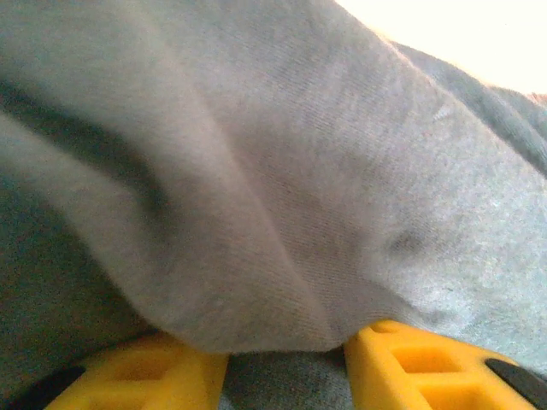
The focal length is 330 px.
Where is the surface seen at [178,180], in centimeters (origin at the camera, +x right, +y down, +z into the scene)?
(-1.8, -0.5, 6.2)

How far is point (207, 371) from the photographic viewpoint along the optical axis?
0.071 m

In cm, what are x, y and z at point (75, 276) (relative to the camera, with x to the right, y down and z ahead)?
(-3.8, 1.3, 6.2)

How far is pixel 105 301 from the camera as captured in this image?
6.6cm

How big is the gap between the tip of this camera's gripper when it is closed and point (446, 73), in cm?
10.3

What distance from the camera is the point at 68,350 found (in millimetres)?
64

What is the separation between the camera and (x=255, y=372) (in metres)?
0.082

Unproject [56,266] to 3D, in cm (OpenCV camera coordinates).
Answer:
(-4.0, 1.1, 6.1)

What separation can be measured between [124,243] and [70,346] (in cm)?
2.3

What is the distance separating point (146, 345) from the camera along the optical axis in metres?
0.071

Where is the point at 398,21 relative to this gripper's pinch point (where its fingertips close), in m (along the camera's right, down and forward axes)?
(0.041, -0.098, 0.021)

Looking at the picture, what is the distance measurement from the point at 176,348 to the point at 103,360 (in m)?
0.014

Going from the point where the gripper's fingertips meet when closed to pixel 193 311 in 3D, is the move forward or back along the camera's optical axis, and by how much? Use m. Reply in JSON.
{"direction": "back", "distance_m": 0.032}

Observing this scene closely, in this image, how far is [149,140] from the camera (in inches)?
2.40

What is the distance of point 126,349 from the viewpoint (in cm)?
6.9

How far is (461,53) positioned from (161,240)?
128 millimetres

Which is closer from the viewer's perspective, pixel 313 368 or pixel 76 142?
pixel 76 142

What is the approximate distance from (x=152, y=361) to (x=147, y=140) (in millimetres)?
46

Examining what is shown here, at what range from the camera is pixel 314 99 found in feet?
0.264

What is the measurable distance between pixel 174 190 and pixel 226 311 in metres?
0.024

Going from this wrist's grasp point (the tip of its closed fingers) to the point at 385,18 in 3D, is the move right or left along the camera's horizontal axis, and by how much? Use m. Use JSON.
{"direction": "right", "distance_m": 0.035}

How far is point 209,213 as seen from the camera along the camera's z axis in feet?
0.204

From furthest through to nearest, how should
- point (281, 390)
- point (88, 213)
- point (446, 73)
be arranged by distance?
point (446, 73) → point (281, 390) → point (88, 213)

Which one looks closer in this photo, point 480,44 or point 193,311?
point 193,311

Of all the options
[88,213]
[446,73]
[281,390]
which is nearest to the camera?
[88,213]

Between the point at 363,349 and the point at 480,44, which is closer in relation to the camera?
the point at 363,349

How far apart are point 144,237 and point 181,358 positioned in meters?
0.026
